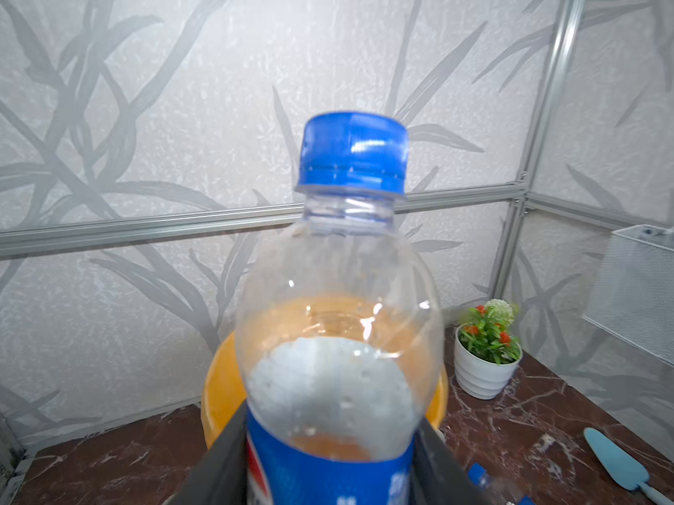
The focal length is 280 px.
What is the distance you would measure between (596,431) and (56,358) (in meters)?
1.031

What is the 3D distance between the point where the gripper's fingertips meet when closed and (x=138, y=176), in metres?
0.517

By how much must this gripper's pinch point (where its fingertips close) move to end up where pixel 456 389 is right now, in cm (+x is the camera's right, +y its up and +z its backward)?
(28.1, -24.6, -57.5)

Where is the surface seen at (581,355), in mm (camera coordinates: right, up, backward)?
(597, -236, -714)

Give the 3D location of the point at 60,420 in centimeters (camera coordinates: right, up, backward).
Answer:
(-55.8, -31.6, -55.0)

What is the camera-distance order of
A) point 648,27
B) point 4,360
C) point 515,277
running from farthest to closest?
point 515,277 > point 648,27 > point 4,360

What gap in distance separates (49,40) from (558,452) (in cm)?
102.9

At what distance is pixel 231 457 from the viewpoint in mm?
68

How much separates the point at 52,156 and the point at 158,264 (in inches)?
8.36

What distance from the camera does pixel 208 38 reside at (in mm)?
428

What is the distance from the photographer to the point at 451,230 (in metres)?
0.764

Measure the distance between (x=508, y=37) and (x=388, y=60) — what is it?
0.290 m

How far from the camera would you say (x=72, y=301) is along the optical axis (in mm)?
484

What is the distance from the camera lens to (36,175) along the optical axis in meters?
0.407

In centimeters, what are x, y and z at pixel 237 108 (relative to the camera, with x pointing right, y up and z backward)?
(-17.1, 23.1, -47.8)

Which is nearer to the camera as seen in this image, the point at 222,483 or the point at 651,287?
the point at 222,483

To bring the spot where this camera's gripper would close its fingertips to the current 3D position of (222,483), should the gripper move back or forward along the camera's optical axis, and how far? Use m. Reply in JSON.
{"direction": "back", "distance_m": 0.032}

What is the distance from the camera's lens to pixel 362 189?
0.074m

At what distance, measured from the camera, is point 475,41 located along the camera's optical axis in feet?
1.940

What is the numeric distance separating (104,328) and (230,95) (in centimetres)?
46.7

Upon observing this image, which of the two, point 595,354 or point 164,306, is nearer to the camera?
point 164,306

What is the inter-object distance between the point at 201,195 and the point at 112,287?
0.742 ft

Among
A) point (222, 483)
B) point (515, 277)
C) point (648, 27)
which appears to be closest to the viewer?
point (222, 483)

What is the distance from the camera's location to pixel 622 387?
2.117ft

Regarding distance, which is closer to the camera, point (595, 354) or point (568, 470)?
point (568, 470)

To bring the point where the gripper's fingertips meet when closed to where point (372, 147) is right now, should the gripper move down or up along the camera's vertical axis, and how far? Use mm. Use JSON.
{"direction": "up", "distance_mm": 76}

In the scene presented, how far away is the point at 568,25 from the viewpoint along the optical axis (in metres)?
0.630
